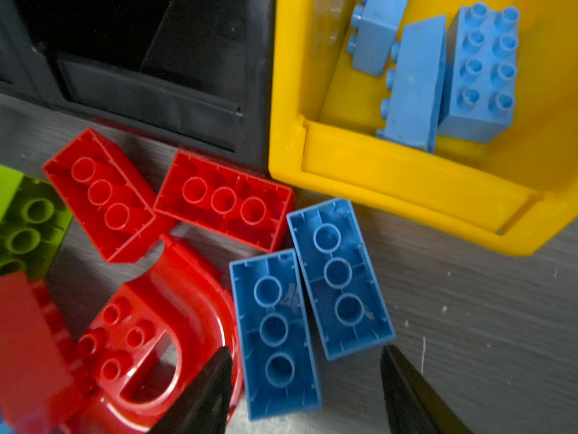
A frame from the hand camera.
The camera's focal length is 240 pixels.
What's the spacing between the jaw tips and the red arch located at column 186, row 300?
A. 11.8 cm B. 36.0 cm C. 6.8 cm D. 20.6 cm
=> C.
Give the distance from the end effector fingertips to the taller yellow bin located at column 409, row 176.
A. 7.9 cm B. 4.1 cm
=> A.
